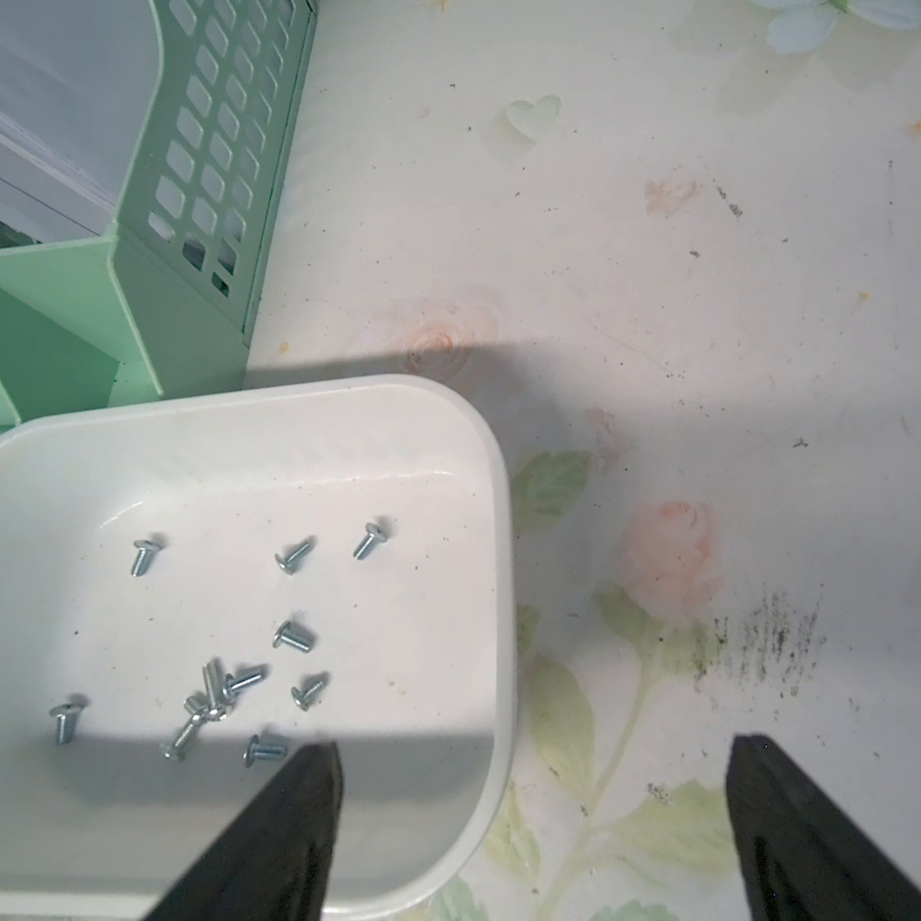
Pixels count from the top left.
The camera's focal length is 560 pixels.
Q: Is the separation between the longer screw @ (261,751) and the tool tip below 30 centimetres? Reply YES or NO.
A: YES
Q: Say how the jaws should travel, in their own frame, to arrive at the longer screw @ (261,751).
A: 11.1 centimetres to the left, 12.8 centimetres down, 9.4 centimetres forward
